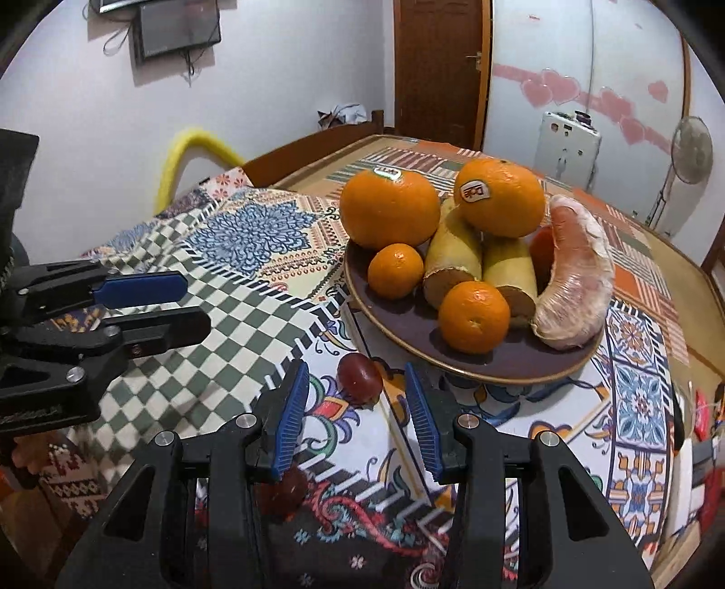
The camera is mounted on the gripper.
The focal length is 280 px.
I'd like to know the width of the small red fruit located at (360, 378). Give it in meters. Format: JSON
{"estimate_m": 0.024}
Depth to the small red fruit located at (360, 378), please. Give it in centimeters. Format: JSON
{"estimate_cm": 13.5}
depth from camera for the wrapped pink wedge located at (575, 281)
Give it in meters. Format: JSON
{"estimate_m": 0.130}
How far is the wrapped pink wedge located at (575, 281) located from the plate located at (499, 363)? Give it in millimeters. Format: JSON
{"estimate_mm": 73}
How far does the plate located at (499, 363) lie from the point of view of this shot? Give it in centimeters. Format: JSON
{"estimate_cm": 13.0}
